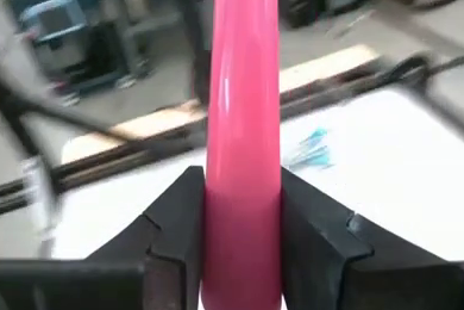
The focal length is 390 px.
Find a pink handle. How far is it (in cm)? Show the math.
Position in the image: (243, 268)
Edges: (208, 118), (278, 118)
Size in the image = 278 − 208 = 70 px
Actual size ≈ 1.6 cm
Distance from the camera = focal length × actual size / size in the image = 390 × 1.6 / 70 = 8.9 cm
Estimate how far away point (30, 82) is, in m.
3.477
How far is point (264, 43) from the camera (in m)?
0.092
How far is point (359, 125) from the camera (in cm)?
71.0
